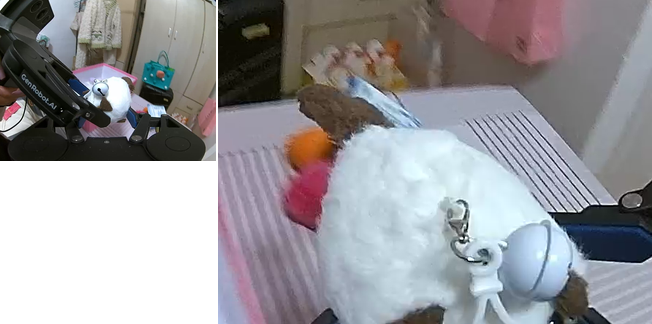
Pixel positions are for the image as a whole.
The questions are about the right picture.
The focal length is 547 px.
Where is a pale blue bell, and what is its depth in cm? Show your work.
Position in the image: (542, 263)
Edge pixels: (515, 296), (557, 226)
Span in pixels = sqrt((557 - 515)^2 + (296 - 226)^2) = 82 px
True span ≈ 2.1 cm
Depth = focal length * true span / span in pixels = 547 * 2.1 / 82 = 14.0 cm
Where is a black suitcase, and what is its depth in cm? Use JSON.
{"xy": [231, 41], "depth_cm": 90.7}
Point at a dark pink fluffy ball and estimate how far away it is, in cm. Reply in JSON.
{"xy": [308, 194], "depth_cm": 38.1}
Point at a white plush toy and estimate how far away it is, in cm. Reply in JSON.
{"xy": [421, 245], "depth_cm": 14.1}
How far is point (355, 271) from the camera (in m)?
0.144
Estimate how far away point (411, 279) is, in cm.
13.8
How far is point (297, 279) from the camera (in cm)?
35.9
